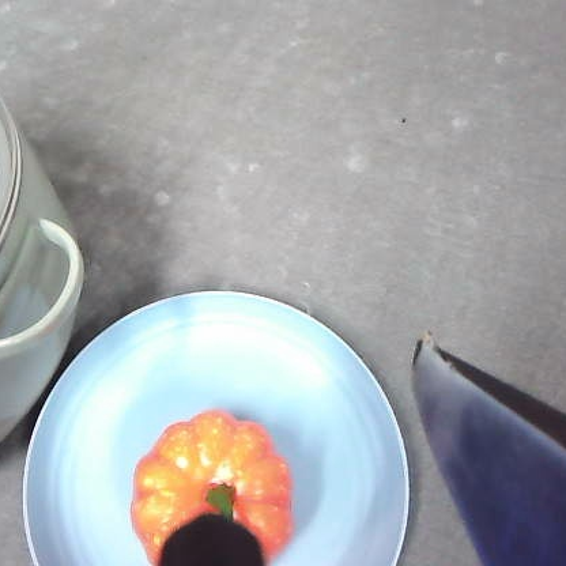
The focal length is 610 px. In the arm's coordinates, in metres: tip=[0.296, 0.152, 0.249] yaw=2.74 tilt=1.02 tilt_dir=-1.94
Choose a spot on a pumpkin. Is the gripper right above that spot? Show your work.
Pumpkin: pixel (210, 485)
Spot straight below the gripper: (213, 528)
Error right in the picture ~ -0.002 m
Error up in the picture ~ 0.020 m
Picture right, in the arm's axes = (cos(yaw), sin(yaw)) = (cos(2.74), sin(2.74)) = (-0.920, 0.391)
Picture up, in the arm's axes = (-sin(yaw), cos(yaw)) = (-0.391, -0.920)
Move = error right * picture right + error up * picture up = -0.002 * (-0.920, 0.391) + 0.020 * (-0.391, -0.920) = (-0.006, -0.019) m
Goal = tip + move = (0.296, 0.152) + (-0.006, -0.019) = (0.290, 0.133) m
Length of the move = sqrt((-0.006)**2 + (-0.019)**2) = 0.01992 m
Lined up (within 0.02 m)? 0.01992 < 0.02, so yes
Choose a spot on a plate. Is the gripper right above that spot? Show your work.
Plate: pixel (301, 377)
Spot straight below the gripper: (213, 528)
Error right in the picture ~ 0.050 m
Error up in the picture ~ 0.091 m
Picture right, in the arm's axes = (cos(yaw), sin(yaw)) = (cos(2.74), sin(2.74)) = (-0.920, 0.391)
Picture up, in the arm's axes = (-sin(yaw), cos(yaw)) = (-0.391, -0.920)
Move = error right * picture right + error up * picture up = 0.050 * (-0.920, 0.391) + 0.091 * (-0.391, -0.920) = (-0.082, -0.064) m
Goal = tip + move = (0.296, 0.152) + (-0.082, -0.064) = (0.214, 0.088) m
Length of the move = sqrt((-0.082)**2 + (-0.064)**2) = 0.104 m
Lined up (within 0.02 m)? 0.104 >= 0.02, so no
